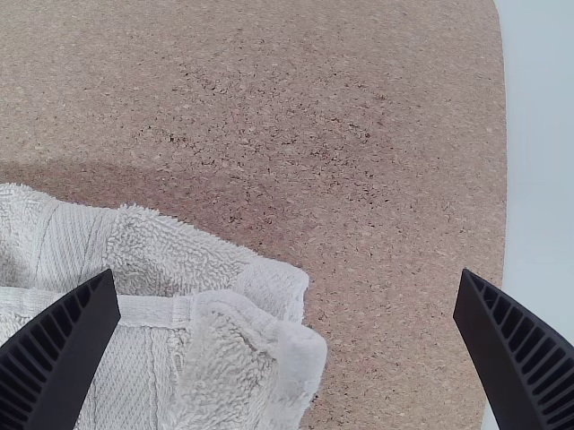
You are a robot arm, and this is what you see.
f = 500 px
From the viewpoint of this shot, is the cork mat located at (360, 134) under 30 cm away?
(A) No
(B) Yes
B
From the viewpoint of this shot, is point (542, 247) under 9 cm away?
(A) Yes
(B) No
B
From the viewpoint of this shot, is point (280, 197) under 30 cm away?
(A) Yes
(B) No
A
